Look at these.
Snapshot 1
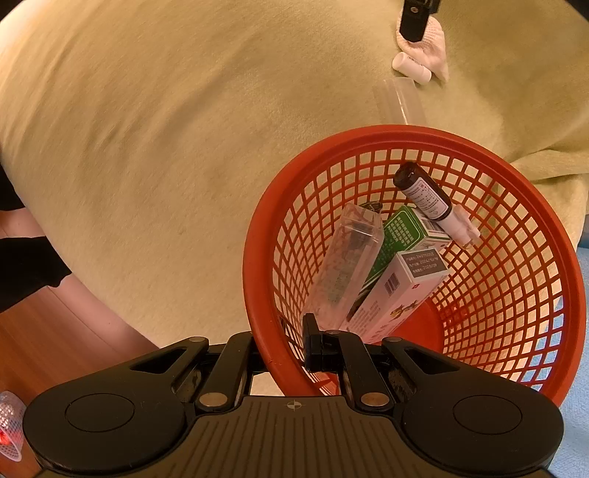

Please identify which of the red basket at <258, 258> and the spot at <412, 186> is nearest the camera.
The red basket at <258, 258>

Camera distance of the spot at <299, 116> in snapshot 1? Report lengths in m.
0.230 metres

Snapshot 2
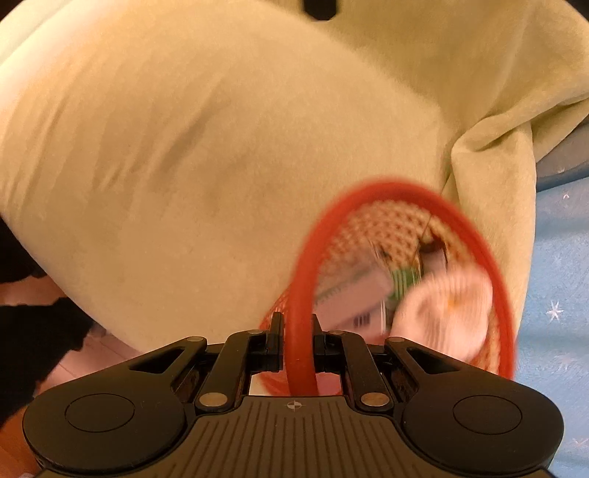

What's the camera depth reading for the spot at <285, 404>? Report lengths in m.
0.051 metres

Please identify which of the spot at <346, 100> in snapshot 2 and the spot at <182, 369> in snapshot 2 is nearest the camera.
The spot at <182, 369> in snapshot 2

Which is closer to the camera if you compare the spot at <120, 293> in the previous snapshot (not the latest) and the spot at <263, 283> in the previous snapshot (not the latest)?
The spot at <263, 283> in the previous snapshot (not the latest)

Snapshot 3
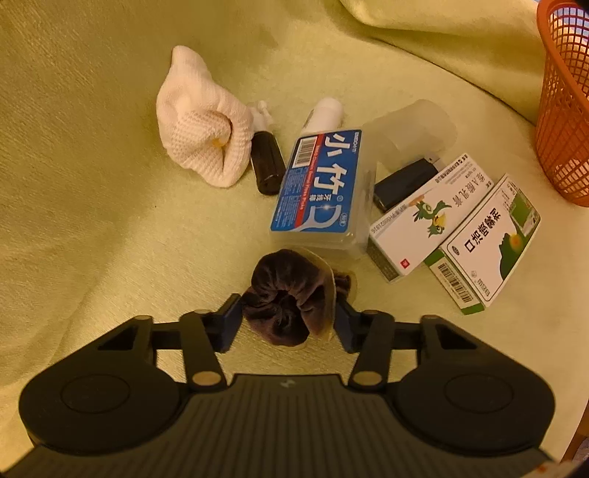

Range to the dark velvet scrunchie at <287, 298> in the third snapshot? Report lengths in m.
0.124 metres

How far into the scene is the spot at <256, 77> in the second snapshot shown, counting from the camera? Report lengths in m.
0.304 metres

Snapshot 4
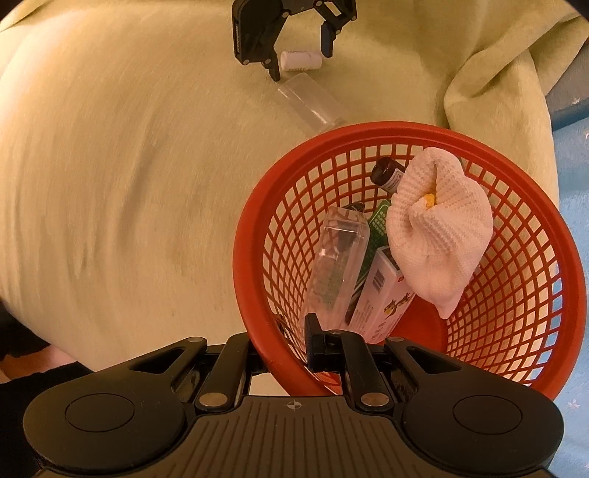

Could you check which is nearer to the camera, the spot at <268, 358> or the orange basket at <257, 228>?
The spot at <268, 358>

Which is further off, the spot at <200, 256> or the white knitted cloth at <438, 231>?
The spot at <200, 256>

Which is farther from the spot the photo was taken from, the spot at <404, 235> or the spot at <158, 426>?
The spot at <404, 235>

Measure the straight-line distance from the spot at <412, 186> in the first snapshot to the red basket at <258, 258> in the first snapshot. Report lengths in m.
0.123 metres

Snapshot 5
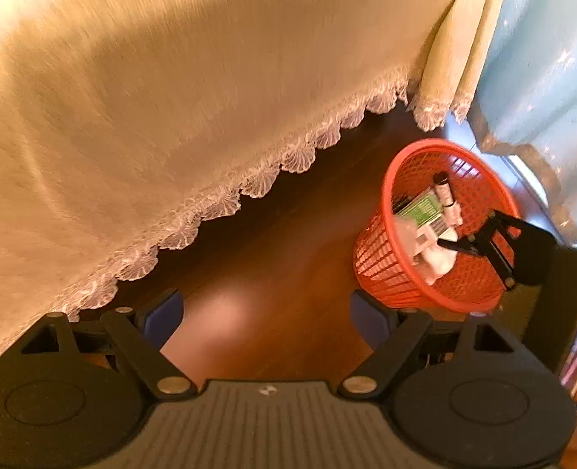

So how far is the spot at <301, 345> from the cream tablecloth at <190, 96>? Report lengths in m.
0.296 metres

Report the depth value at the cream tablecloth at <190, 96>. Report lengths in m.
0.139 metres

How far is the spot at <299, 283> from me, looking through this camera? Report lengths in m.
0.343 metres

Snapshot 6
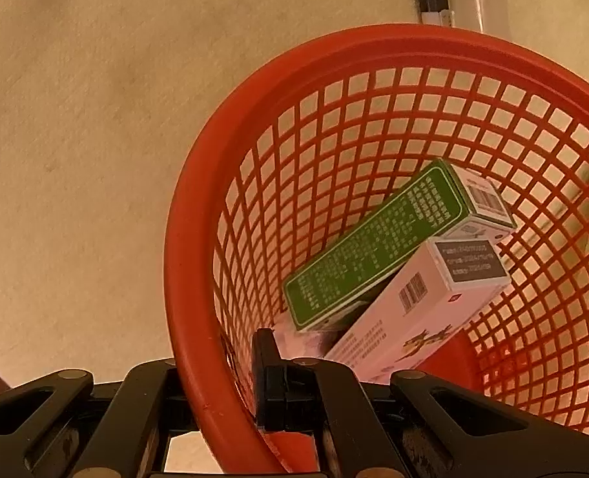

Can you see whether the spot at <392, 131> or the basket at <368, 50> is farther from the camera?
The spot at <392, 131>

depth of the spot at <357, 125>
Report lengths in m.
0.195 metres

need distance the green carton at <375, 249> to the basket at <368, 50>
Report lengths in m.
0.092 metres

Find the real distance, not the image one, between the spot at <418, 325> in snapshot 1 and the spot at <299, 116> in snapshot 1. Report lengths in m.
0.264 metres

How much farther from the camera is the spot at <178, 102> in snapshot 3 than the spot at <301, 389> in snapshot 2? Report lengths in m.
0.039 metres

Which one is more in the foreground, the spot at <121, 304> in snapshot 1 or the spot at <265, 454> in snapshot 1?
The spot at <265, 454> in snapshot 1

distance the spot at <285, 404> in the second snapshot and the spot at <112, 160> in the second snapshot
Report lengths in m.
0.396 metres

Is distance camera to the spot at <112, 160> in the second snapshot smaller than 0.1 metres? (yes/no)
No

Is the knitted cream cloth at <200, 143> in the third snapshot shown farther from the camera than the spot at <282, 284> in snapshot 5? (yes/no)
No

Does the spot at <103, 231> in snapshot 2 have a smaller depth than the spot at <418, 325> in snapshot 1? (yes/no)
No

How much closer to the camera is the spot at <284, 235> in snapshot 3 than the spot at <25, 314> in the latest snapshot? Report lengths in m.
0.088 metres

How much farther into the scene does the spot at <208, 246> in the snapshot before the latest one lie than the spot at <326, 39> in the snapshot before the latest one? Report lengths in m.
0.165 metres

